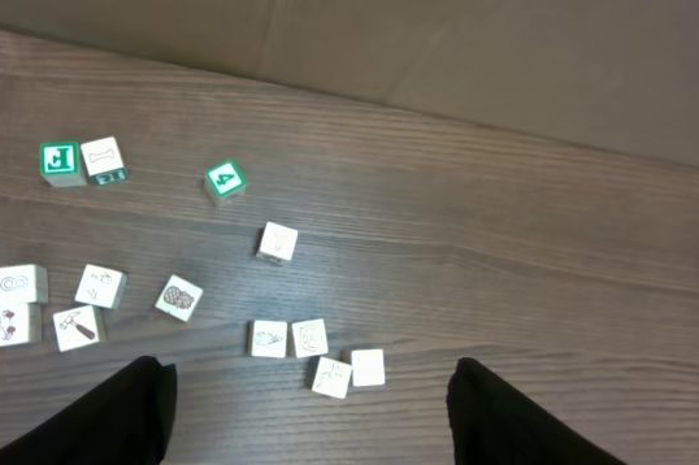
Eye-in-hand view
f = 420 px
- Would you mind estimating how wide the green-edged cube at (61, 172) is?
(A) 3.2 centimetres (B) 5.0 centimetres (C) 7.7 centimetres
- A
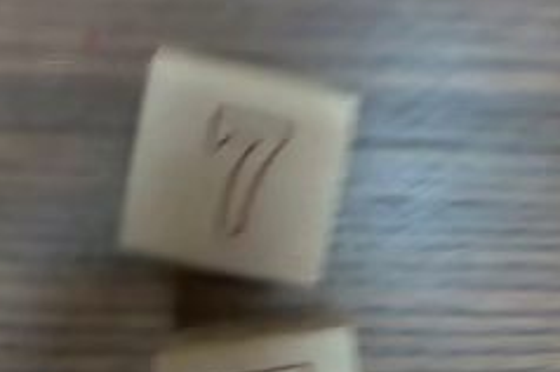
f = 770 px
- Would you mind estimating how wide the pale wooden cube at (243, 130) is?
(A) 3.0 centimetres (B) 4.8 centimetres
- A
